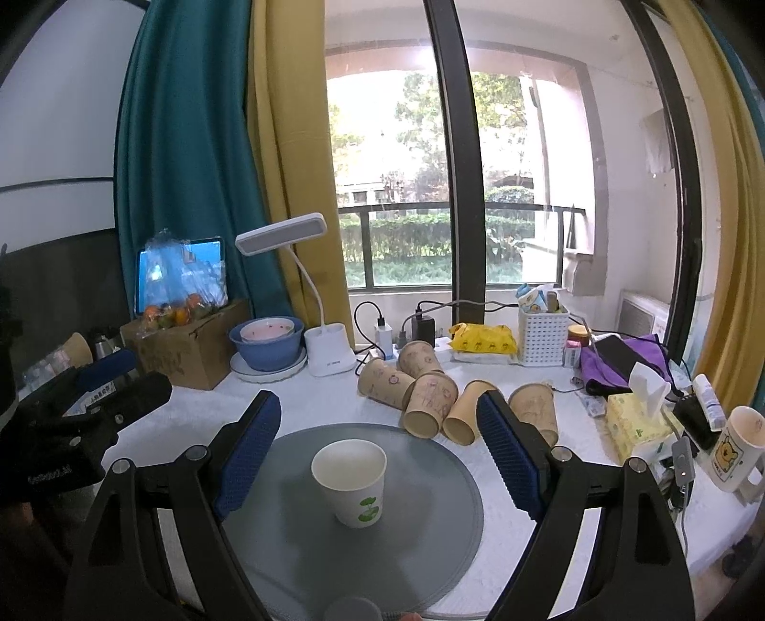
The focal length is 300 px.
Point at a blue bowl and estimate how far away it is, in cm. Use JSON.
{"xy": [275, 354], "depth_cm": 55.7}
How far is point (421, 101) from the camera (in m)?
1.629
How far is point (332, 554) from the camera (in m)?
0.216
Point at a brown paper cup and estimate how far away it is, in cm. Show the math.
Pixel: (386, 384)
Endpoints: (378, 401), (394, 367)
Span in pixels = √((394 − 378)² + (401 − 367)²) = 38 px
Actual span ≈ 6.0 cm
Distance from the camera = focal length × actual span ÷ span in pixels = 300 × 6.0 ÷ 38 = 47.4 cm
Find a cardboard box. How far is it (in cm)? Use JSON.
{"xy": [192, 354], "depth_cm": 48.6}
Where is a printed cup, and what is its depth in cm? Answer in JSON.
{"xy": [349, 468], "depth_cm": 24.5}
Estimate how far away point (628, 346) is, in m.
0.428
